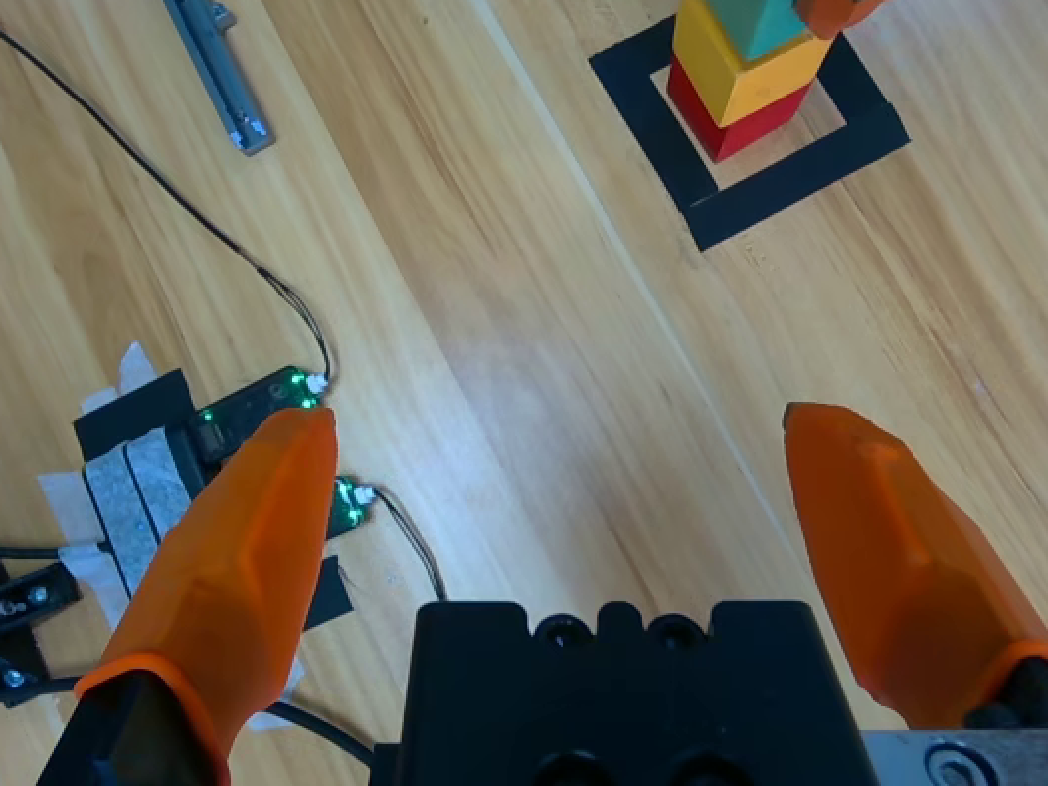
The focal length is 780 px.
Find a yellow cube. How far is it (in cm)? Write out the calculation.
Pixel: (736, 88)
Opposite edges: (673, 42), (792, 91)
Span in pixels = sqrt((792 - 673)**2 + (91 - 42)**2) = 129 px
Physical span ~ 4.9 cm
Distance from the camera = focal length * physical span / span in pixels = 780 * 4.9 / 129 = 29.6 cm
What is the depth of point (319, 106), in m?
0.36
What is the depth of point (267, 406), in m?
0.33
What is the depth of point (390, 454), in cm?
33.9
